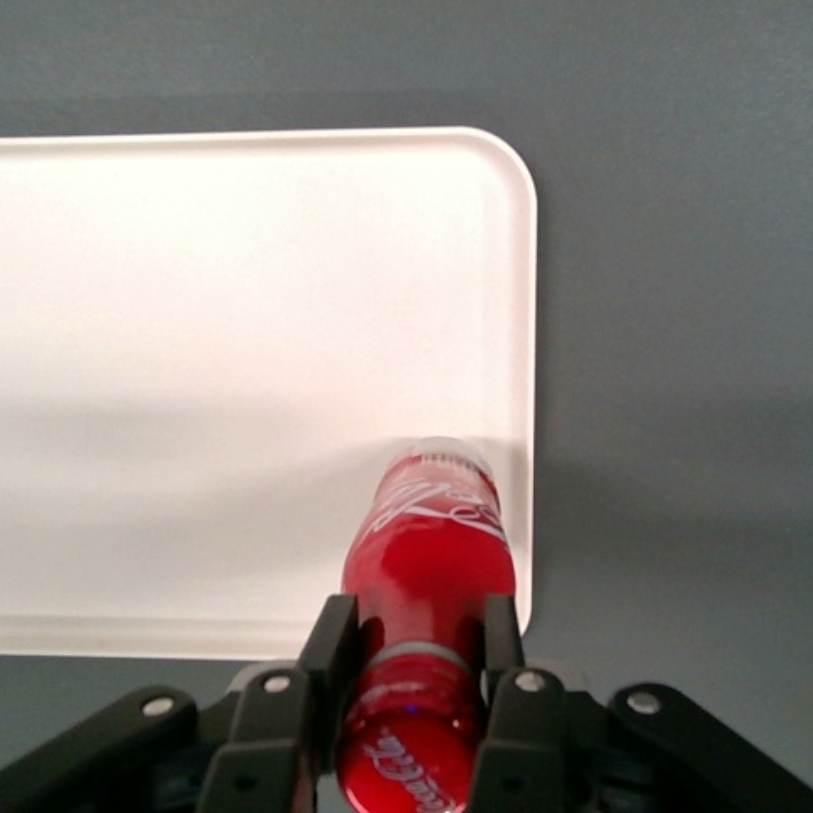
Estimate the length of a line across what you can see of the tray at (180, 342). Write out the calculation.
True size ≈ 27.2 cm
Edge pixels: (219, 134), (219, 658)
Size in the image = 658 − 134 = 524 px
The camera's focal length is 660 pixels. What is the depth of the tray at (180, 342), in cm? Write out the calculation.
Distance from the camera = focal length × true size ÷ size in the image = 660 × 27.2 ÷ 524 = 34.3 cm
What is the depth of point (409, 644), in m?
0.138
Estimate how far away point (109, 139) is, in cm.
30.1
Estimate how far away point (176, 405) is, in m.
0.329
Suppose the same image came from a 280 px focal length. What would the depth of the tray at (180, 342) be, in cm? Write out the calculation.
Distance from the camera = focal length × true size ÷ size in the image = 280 × 27.2 ÷ 524 = 14.5 cm
